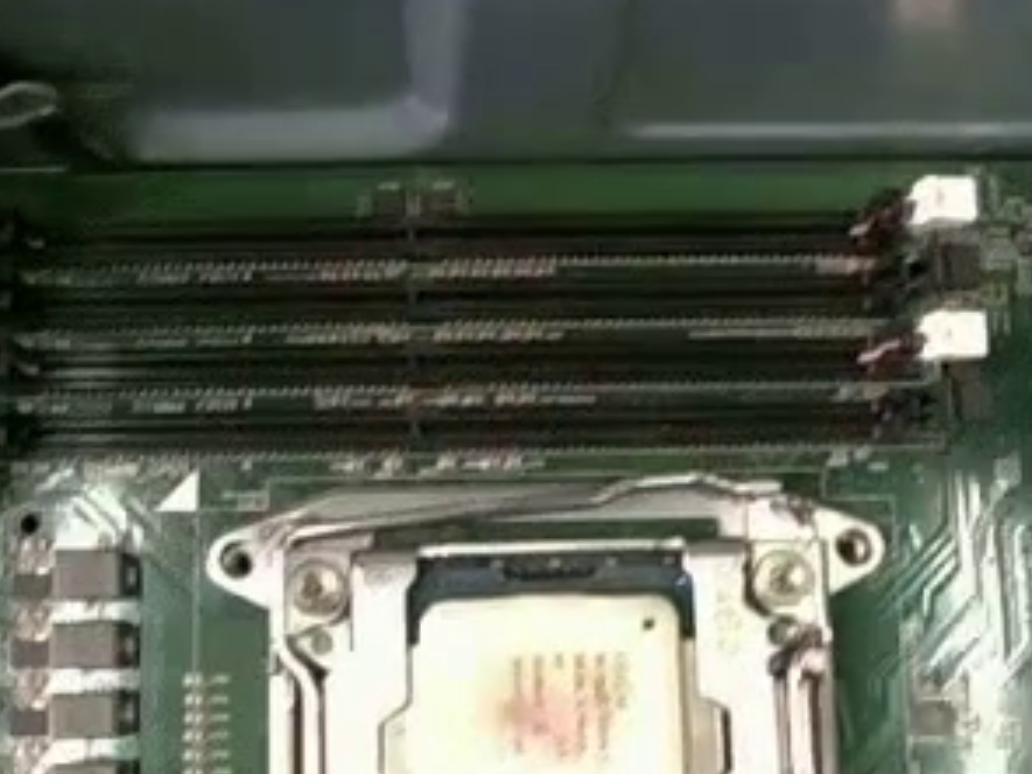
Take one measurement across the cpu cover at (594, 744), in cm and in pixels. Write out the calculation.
Actual size ~ 8.2 cm
Opposite edges: (270, 763), (833, 731)
Apparent size = sqrt((833 - 270)**2 + (763 - 731)**2) = 564 px
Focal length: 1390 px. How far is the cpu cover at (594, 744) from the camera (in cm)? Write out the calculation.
Depth = focal length * actual size / apparent size = 1390 * 8.2 / 564 = 20.2 cm
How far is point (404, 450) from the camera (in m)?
0.212
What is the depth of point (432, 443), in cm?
21.2
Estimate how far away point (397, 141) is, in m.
0.219
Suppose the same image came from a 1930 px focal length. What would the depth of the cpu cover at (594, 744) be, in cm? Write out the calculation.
Depth = focal length * actual size / apparent size = 1930 * 8.2 / 564 = 28.1 cm
